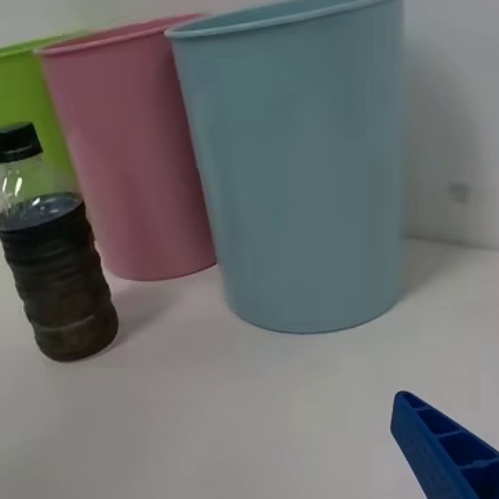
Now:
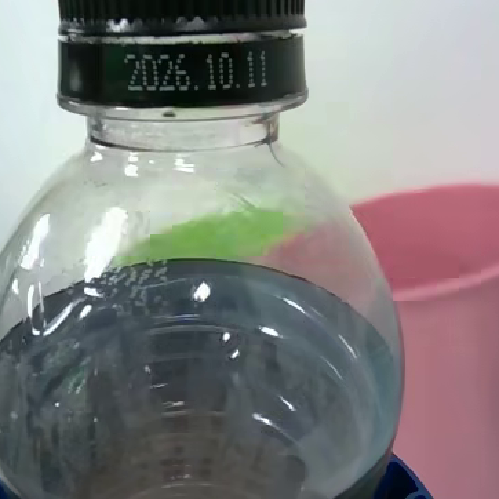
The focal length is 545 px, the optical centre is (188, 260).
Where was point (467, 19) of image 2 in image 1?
out of view
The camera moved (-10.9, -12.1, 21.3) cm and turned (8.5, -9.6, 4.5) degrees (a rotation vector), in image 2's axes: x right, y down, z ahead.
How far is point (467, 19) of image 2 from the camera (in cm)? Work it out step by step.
Match in image 1: out of view, so can't triangulate
Depth by eye ≈ 31.7 cm
